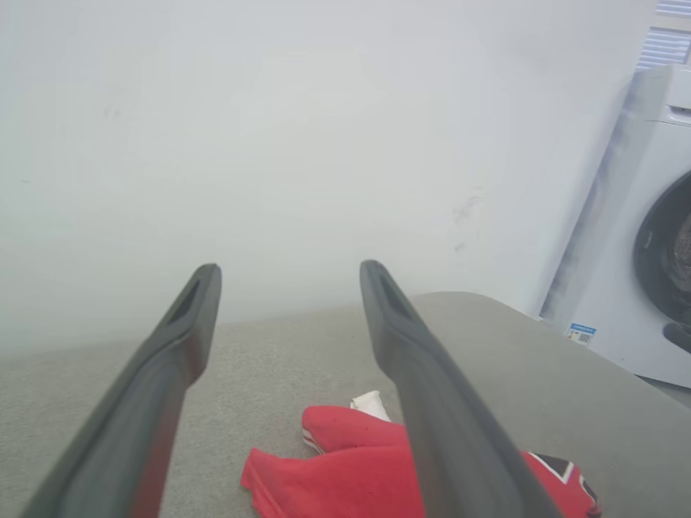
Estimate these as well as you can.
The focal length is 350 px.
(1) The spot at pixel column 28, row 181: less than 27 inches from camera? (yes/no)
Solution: yes
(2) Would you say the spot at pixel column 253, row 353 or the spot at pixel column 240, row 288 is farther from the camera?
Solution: the spot at pixel column 240, row 288
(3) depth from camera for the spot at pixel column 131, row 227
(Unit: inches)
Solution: approx. 18.7 inches
